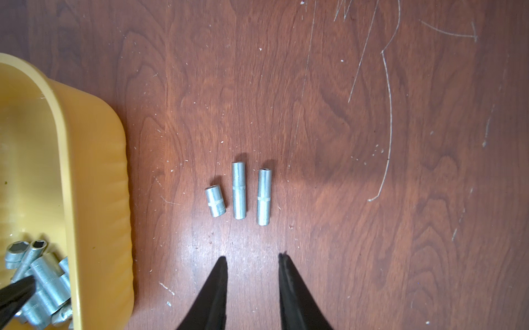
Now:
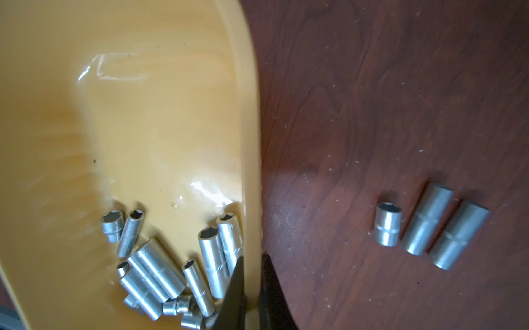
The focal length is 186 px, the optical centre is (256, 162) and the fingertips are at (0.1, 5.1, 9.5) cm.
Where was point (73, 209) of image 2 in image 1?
out of view
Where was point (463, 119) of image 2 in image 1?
[238, 115]
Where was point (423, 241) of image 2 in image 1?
[241, 206]
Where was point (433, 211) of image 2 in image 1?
[237, 180]
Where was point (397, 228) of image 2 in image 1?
[219, 200]
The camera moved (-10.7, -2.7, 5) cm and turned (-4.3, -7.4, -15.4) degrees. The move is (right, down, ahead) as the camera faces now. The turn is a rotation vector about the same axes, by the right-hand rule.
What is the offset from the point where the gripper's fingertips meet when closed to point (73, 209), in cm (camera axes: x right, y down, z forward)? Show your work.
In image 1: out of view, so can't triangulate
Estimated depth ~ 15.9 cm
Right of the camera ~ -15.7 cm
Down from the camera ~ 3.8 cm
From the fingertips = (right, down, depth) - fingertips = (-15.7, 3.8, 15.9) - (0.1, 5.1, 9.5) = (-15.8, -1.3, 6.4) cm
If I closed now, would that point be between the fingertips? no
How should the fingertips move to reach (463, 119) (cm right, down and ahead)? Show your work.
In image 1: (238, 115)
Lens distortion: small
Without the rotation = (238, 115) rotated by (4.3, 7.4, 15.4) degrees = (277, 100)
Shift in x = 277 - 463 = -186 px
Pixels from centre = 277 - 256 = 21 px
Depth = (focal length * move right - pixels from centre * move ahead) / shift = (186 * (-10.7) - 21 * 5) / (-186) = (-1990.2 - 105) / (-186) = -2095.2 / (-186) = 11.3 cm
Right of the camera ~ 12.6 cm
Down from the camera ~ -2.4 cm
From the fingertips = (right, down, depth) - fingertips = (12.6, -2.4, 11.3) - (0.1, 5.1, 9.5) = (12.5, -7.5, 1.8) cm
If I closed now, would that point be between the fingertips? no
